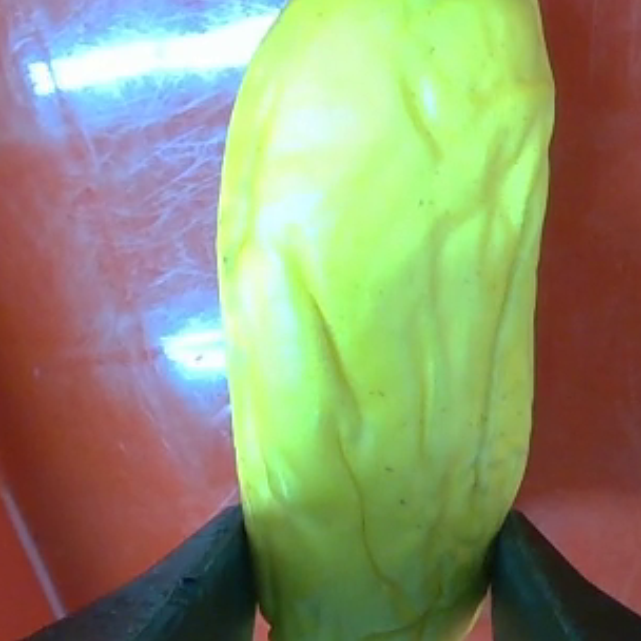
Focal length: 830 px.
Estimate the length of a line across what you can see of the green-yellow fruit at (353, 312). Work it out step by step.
True size ≈ 4.4 cm
Opposite edges: (222, 303), (531, 326)
Size in the image = √((531 - 222)² + (326 - 303)²) = 310 px
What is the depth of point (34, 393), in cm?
18.0
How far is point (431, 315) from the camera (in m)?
0.109
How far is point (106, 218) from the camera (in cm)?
15.9
